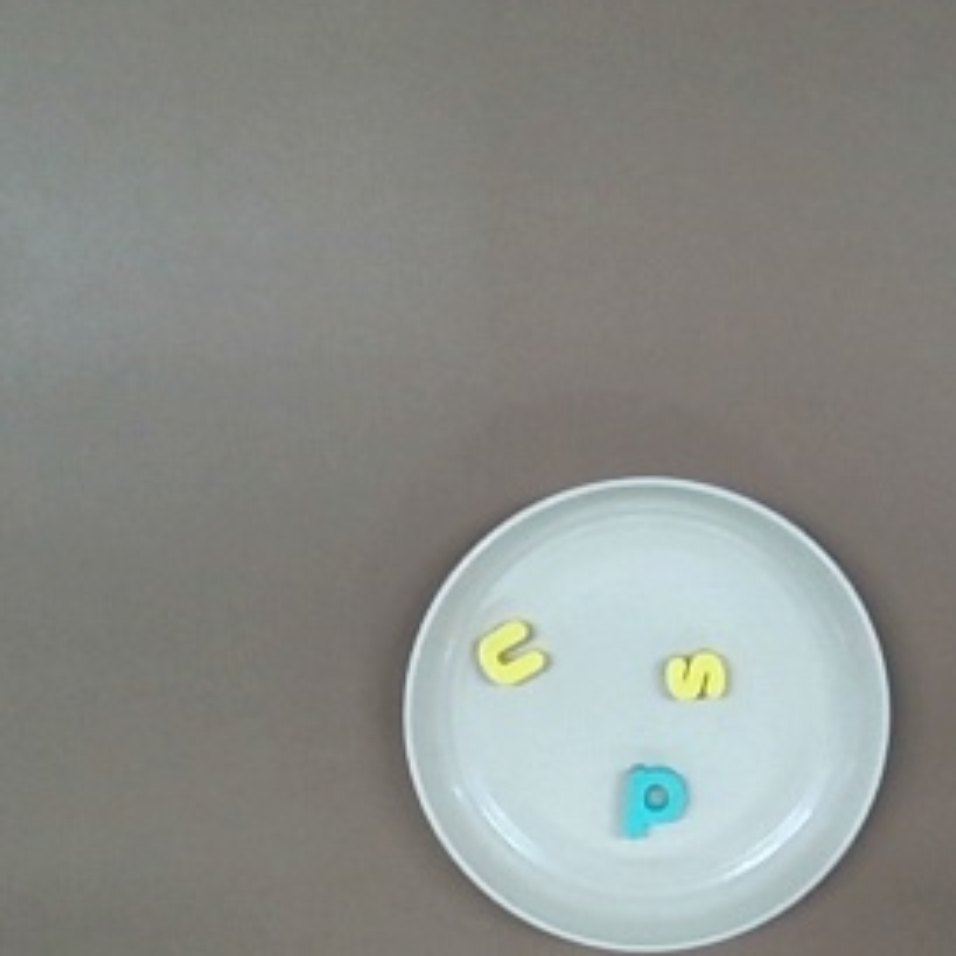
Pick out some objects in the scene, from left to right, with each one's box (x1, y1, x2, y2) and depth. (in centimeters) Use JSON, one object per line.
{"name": "white plate", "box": [403, 480, 889, 952], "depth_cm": 57.1}
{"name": "yellow letter", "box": [476, 620, 550, 686], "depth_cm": 56.1}
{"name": "blue letter p", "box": [623, 763, 690, 840], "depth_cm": 57.3}
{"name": "yellow letter", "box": [662, 651, 728, 704], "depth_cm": 56.6}

